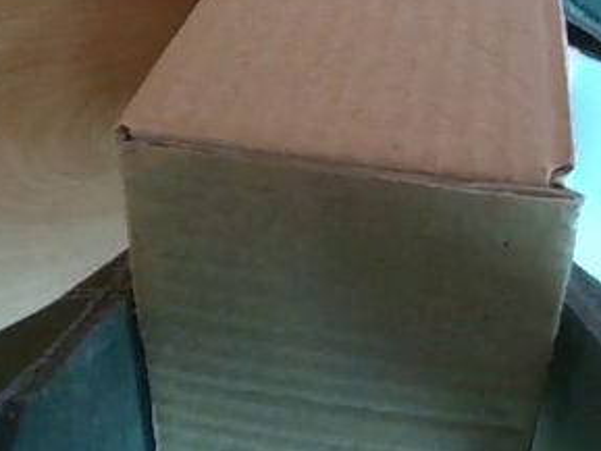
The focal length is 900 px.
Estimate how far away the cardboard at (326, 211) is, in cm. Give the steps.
Real size: about 5.1 cm
Edges: (129, 211), (577, 211)
Size in the image = 577 - 129 = 448 px
Depth = focal length * real size / size in the image = 900 * 5.1 / 448 = 10.2 cm
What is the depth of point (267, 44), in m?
0.12
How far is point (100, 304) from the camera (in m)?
0.11
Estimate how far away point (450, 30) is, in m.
0.13
